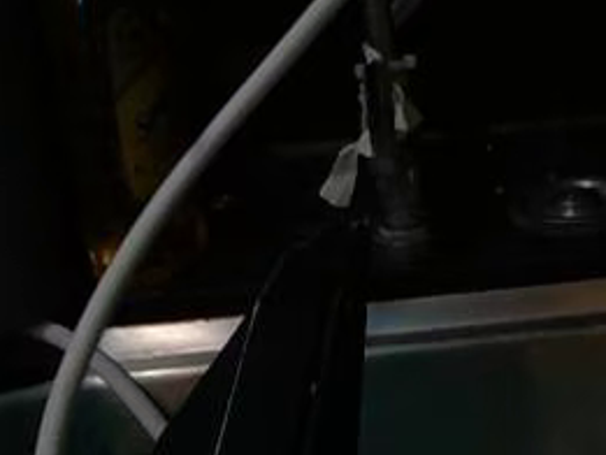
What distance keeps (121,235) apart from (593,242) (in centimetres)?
27.3

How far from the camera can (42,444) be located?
1.399ft

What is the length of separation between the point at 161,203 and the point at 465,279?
0.579ft

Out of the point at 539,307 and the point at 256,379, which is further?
the point at 539,307

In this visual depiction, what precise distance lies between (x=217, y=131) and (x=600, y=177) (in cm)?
26.3

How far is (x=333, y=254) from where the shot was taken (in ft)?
0.33

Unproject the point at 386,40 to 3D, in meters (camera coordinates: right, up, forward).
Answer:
(0.047, 0.106, 0.526)

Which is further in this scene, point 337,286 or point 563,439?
point 563,439

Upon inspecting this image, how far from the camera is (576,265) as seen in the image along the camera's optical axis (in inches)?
20.31

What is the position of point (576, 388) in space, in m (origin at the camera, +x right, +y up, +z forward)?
(0.145, -0.086, 0.493)

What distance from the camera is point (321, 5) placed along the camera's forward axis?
0.41 m

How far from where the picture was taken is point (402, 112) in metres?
0.52

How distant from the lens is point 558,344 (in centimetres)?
48.9

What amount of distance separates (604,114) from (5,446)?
39.6cm

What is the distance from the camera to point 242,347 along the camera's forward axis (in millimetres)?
88

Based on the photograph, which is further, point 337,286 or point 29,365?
point 29,365

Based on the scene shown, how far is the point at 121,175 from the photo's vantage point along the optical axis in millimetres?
555

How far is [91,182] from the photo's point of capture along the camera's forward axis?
0.56 meters

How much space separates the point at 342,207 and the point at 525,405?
6.46 inches

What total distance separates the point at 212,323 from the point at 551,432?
0.639 ft

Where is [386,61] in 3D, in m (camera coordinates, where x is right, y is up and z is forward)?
(0.045, 0.090, 0.501)
